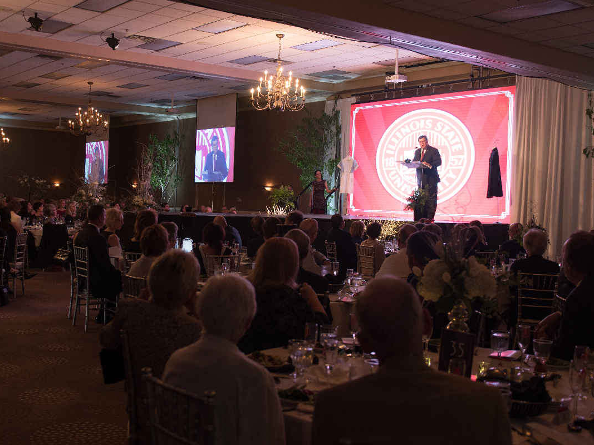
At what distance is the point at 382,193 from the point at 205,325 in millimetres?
12285

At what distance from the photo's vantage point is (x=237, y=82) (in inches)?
598

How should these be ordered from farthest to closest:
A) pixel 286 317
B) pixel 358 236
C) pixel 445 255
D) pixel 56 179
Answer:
pixel 56 179 > pixel 358 236 > pixel 286 317 > pixel 445 255

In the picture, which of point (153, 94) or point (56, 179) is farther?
point (56, 179)

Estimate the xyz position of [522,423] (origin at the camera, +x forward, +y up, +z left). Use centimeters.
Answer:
(203, -69, -78)

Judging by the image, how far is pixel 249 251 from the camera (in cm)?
697

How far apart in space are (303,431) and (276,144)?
1523cm

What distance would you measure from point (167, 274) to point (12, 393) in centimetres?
262

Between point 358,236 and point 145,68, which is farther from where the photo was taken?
point 145,68

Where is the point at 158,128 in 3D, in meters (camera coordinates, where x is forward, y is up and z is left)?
(21.19, 3.38, 4.95)

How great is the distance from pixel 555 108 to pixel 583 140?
0.77m

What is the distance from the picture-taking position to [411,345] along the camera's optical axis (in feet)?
5.17

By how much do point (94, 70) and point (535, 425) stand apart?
46.6ft

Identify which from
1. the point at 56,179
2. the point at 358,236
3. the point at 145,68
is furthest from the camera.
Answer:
the point at 56,179

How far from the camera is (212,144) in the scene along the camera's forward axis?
17814mm

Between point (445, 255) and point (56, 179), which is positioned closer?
point (445, 255)

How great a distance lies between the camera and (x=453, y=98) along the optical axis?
12.5m

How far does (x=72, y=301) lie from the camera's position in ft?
23.0

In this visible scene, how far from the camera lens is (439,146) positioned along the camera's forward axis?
1280cm

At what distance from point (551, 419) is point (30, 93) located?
18.9m

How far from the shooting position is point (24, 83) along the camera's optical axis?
16.3m

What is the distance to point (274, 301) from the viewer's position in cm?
304

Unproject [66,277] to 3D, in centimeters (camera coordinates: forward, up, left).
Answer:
(1085, -101, 423)
